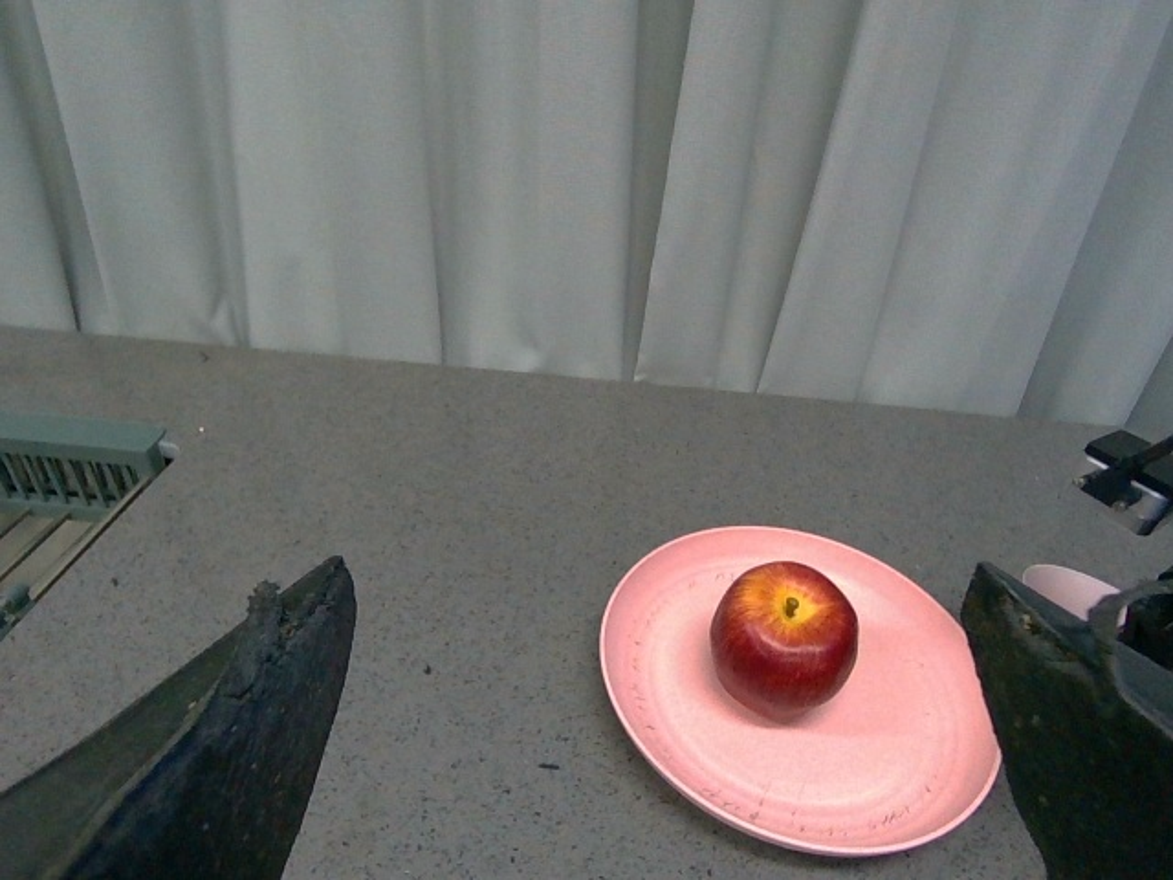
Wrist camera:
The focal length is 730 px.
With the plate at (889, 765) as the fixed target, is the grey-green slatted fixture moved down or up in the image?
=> down
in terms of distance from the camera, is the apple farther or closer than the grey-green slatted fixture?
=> closer
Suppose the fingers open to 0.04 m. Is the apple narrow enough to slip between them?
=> nope
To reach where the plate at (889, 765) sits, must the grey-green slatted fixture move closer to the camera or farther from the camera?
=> closer
